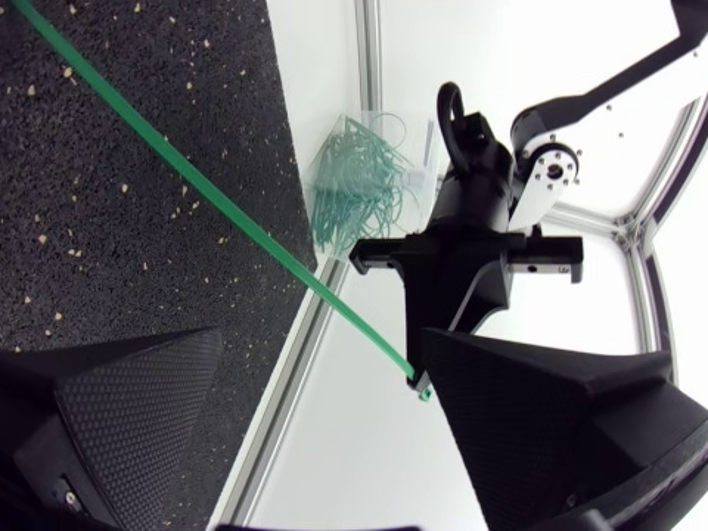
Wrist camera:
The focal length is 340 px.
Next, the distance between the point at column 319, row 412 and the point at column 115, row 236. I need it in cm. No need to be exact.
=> 47 cm
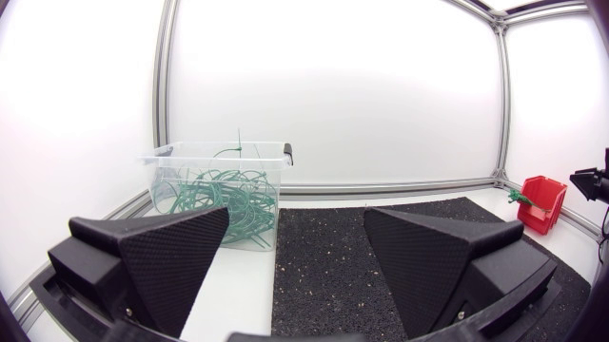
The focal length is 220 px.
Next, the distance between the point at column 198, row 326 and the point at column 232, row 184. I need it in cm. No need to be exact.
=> 22 cm
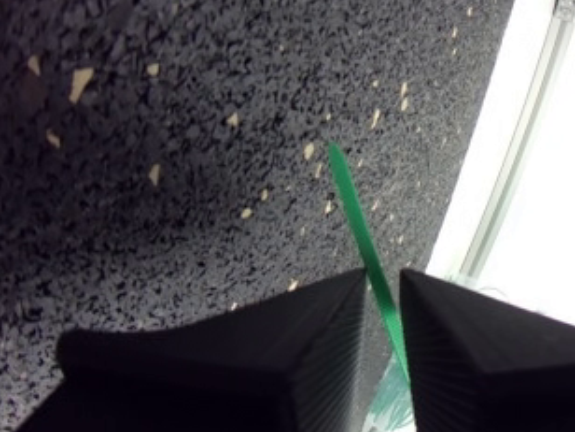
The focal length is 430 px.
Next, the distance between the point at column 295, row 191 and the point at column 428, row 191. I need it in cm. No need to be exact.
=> 15 cm
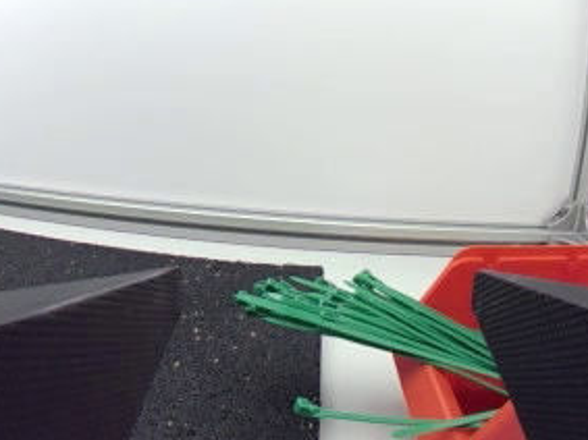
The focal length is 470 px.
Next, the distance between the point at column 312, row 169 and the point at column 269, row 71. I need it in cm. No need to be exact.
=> 14 cm
